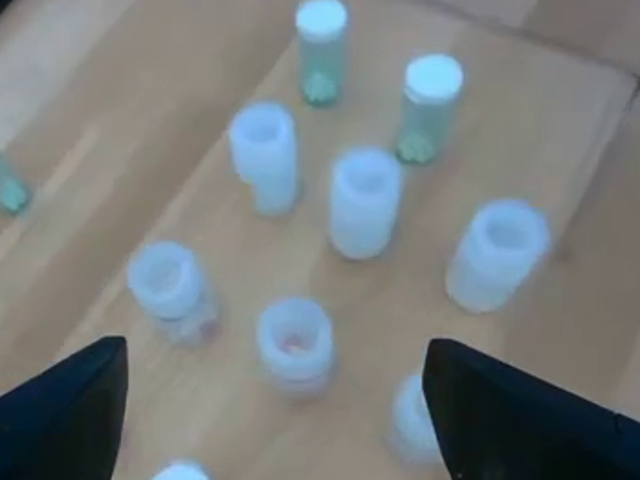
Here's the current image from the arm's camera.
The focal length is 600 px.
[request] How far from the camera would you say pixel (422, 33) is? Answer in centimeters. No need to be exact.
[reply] about 40 cm
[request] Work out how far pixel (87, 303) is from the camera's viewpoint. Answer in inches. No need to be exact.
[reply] about 14 in
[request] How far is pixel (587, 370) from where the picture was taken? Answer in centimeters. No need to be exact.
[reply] about 35 cm
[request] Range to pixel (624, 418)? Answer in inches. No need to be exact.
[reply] about 3 in
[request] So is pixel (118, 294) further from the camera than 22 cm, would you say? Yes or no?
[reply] yes
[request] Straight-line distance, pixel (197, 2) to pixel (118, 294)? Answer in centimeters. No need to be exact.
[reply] about 28 cm
